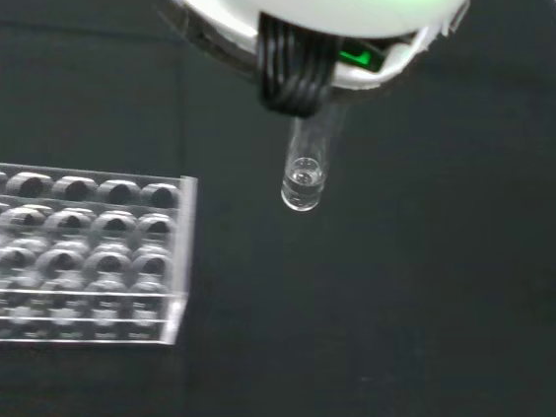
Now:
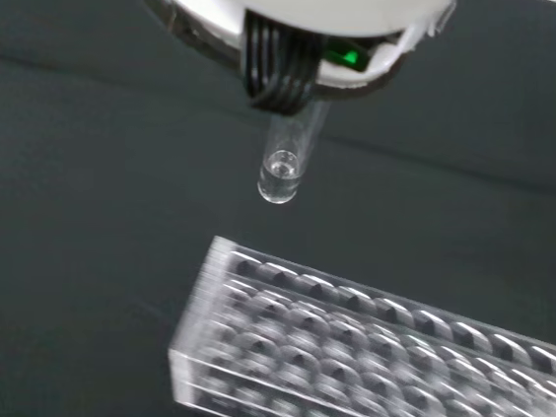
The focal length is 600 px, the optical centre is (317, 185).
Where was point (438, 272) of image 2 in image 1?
[31, 136]
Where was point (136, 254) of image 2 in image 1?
out of view
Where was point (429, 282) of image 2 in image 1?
[20, 147]
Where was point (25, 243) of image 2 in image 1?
out of view
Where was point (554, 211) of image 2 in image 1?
[167, 57]
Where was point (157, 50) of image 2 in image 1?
out of view
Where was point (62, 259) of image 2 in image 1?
out of view
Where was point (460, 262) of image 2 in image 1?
[59, 122]
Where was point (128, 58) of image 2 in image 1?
out of view
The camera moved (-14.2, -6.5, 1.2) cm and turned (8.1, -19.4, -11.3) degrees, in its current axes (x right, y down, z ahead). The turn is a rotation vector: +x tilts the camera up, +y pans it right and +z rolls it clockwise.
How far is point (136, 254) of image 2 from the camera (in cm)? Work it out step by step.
Match in image 1: out of view, so can't triangulate
Depth ≈ 45.1 cm
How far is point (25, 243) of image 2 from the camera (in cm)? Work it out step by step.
Match in image 1: out of view, so can't triangulate
Depth ≈ 44.3 cm
